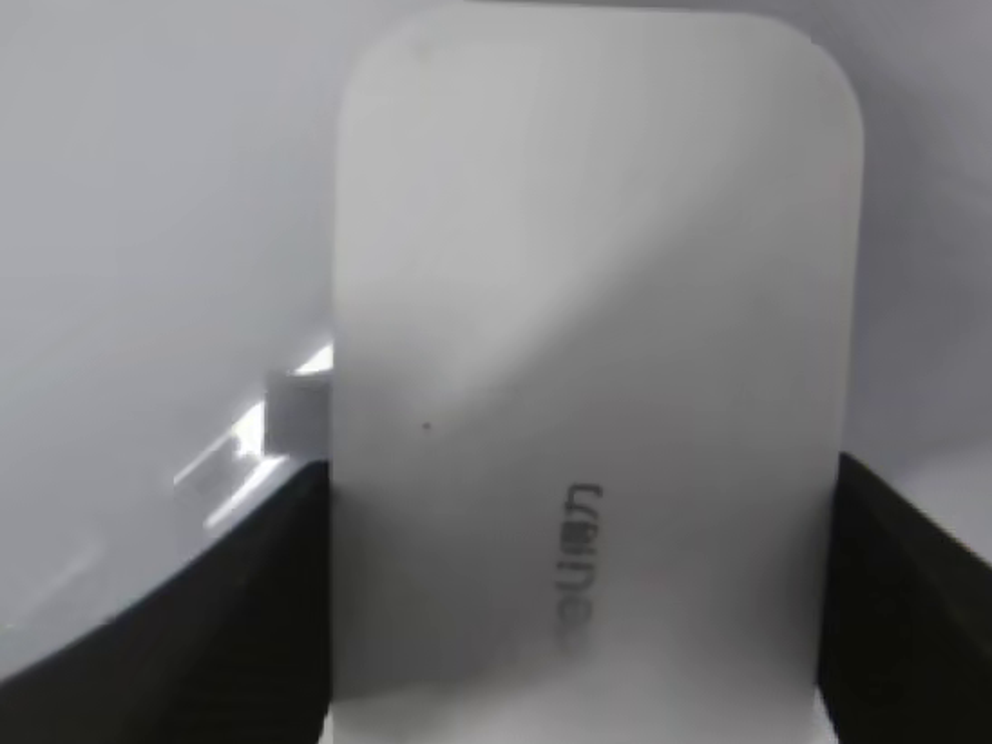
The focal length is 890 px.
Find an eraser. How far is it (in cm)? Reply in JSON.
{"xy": [589, 346], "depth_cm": 10.3}
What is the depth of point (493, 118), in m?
0.10
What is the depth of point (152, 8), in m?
0.14
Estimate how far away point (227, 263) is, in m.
0.15
